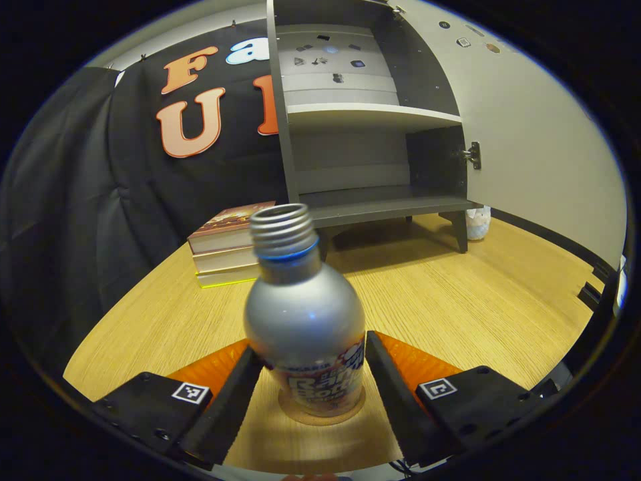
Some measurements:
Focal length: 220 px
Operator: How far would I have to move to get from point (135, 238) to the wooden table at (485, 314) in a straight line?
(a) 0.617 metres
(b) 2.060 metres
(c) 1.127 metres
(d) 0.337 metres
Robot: c
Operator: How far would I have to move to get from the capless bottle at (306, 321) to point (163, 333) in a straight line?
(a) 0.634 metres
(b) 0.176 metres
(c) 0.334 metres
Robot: c
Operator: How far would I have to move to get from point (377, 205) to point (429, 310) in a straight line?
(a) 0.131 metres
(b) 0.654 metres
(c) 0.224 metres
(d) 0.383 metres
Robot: c
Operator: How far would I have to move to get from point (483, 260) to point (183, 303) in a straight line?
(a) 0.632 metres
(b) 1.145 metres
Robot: a
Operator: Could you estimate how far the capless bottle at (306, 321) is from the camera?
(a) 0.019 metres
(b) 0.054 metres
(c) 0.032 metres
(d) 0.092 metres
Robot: d
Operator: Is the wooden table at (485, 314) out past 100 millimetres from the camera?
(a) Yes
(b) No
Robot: a
